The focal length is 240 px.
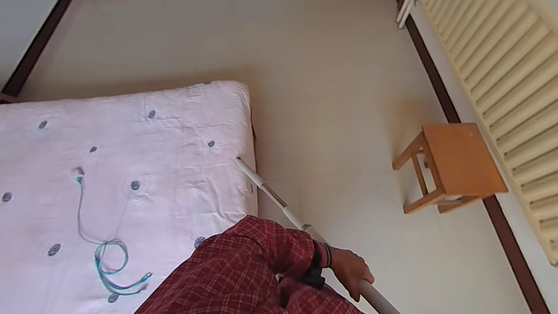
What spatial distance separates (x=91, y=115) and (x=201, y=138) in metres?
0.520

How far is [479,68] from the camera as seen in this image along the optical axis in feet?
4.278

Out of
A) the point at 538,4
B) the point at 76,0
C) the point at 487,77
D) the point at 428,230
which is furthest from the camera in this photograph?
the point at 76,0

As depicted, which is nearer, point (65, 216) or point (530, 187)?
point (65, 216)

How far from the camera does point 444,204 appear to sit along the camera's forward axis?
4.338ft

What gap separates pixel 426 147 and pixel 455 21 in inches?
36.22

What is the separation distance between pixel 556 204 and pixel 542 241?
17.9 centimetres

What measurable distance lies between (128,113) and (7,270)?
692 mm

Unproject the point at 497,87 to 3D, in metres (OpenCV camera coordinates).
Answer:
(1.107, -0.351, 1.202)

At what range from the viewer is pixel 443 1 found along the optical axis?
60.61 inches

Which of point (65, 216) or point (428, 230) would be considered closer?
point (65, 216)

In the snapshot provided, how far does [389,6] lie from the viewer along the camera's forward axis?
2196mm

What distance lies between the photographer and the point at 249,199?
3.311 ft

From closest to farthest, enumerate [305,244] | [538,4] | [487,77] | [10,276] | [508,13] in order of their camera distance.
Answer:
1. [305,244]
2. [10,276]
3. [538,4]
4. [508,13]
5. [487,77]

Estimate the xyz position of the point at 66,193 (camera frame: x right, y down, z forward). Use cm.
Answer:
(-82.8, 14.4, 92.5)

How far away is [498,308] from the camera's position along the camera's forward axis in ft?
4.262

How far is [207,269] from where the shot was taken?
0.277 m

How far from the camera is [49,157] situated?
0.982 metres

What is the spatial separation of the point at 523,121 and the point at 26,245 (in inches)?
81.90

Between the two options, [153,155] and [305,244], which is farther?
[153,155]

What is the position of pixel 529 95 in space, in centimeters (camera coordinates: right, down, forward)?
(112.1, -27.5, 106.0)

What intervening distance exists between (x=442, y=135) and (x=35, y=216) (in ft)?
5.873

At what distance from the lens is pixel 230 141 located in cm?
105.9
